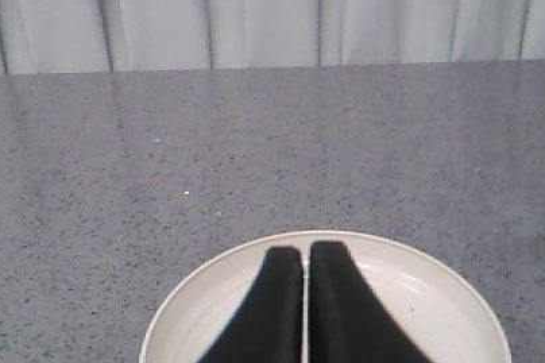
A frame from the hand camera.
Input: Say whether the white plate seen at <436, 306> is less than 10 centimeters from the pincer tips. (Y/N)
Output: N
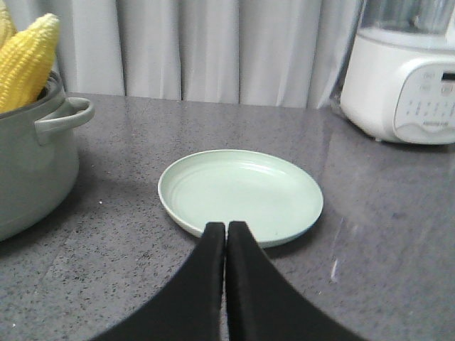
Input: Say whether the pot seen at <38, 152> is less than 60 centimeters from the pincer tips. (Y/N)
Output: Y
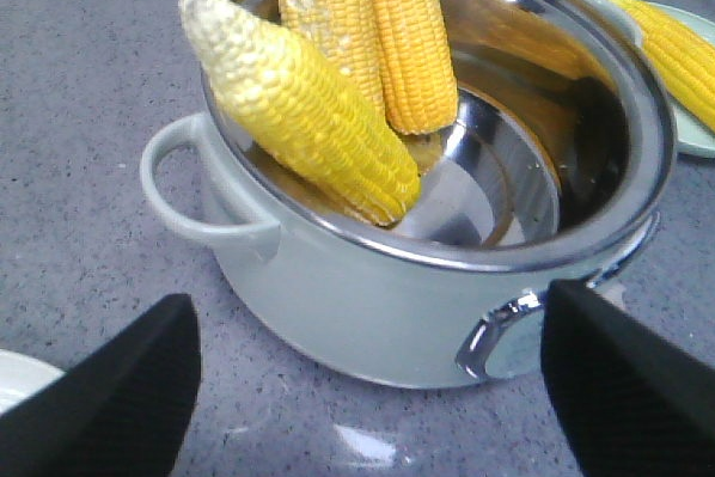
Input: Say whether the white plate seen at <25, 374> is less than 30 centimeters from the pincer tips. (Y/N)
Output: Y
